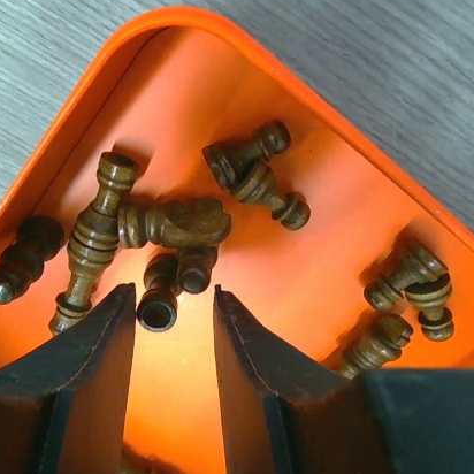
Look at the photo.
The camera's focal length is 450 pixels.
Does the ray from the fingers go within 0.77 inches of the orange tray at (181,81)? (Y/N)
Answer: N
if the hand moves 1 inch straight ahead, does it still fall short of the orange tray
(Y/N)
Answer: Y
